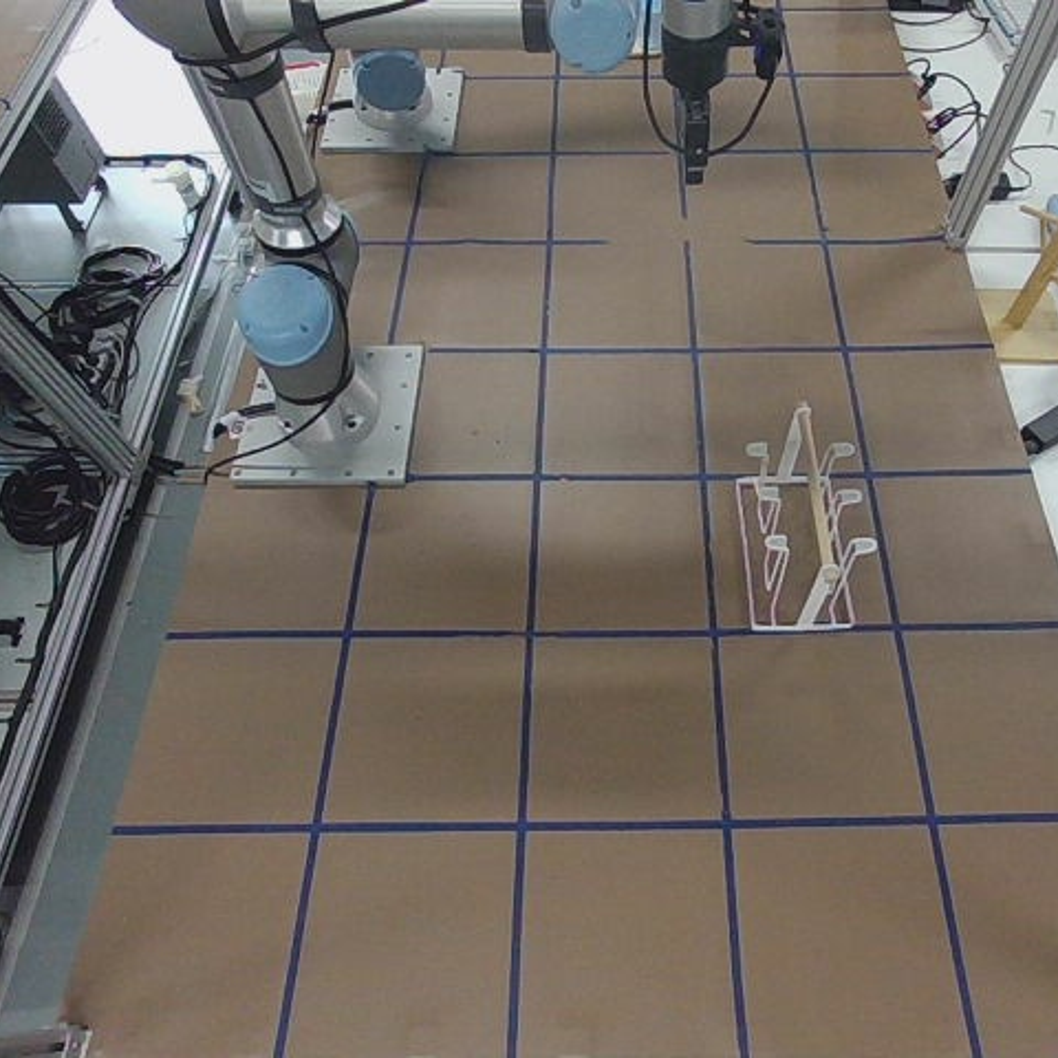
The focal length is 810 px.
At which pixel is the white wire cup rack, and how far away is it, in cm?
(799, 558), 111.1 cm
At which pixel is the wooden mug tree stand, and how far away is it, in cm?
(1034, 320), 140.3 cm
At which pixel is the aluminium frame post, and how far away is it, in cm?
(1021, 91), 115.4 cm
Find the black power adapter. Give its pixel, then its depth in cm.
(1052, 426), 128.4 cm
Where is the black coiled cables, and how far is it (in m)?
(45, 503), 1.990 m
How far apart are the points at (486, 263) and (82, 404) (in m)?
1.069
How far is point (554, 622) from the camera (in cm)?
106.8
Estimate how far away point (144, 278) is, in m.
2.276
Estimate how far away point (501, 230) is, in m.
1.439
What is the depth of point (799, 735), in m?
0.997
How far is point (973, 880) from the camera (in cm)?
91.3
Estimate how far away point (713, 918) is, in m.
0.897
